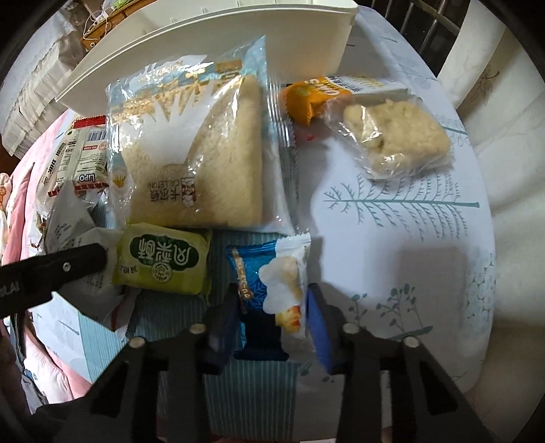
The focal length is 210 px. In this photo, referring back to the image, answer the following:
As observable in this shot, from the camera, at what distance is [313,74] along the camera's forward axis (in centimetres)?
13.6

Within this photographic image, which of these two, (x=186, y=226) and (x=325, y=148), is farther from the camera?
(x=325, y=148)

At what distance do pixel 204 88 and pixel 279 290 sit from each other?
11.7cm

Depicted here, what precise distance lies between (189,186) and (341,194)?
98 mm

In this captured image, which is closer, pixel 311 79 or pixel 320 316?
pixel 320 316

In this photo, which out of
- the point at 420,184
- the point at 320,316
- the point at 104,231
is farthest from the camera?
the point at 420,184

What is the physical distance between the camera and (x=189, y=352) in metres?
0.06

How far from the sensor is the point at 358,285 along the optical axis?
0.413ft

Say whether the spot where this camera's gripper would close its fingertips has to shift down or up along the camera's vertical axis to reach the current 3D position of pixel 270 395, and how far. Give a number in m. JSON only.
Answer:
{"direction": "down", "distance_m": 0.079}

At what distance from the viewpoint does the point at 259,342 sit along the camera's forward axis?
0.356 feet

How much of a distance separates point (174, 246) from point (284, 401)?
133mm

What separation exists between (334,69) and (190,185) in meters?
0.15

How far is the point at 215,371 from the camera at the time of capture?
66 millimetres

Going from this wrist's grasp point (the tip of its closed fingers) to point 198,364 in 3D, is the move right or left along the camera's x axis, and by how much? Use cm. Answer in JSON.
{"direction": "left", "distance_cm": 2.8}

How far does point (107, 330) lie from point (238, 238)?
0.16 m

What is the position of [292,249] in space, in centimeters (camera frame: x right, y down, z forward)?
(1.1, 0.8, 11.8)

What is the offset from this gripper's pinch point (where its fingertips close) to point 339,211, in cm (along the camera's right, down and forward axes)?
(4.3, -5.2, 0.5)

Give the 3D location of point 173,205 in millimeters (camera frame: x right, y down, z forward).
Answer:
(-61, -18, 116)

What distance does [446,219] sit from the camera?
0.416ft

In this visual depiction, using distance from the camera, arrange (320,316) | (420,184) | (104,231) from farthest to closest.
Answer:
(420,184) > (104,231) > (320,316)

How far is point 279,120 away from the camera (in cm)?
10.6

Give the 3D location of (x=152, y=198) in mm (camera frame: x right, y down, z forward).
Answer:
(-79, -23, 117)

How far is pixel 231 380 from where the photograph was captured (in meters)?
0.12

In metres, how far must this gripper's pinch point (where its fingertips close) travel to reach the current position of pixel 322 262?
0.04

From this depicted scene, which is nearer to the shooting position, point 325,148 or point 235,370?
point 235,370

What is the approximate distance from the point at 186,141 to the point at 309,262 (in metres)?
0.10

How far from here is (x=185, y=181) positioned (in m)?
0.11
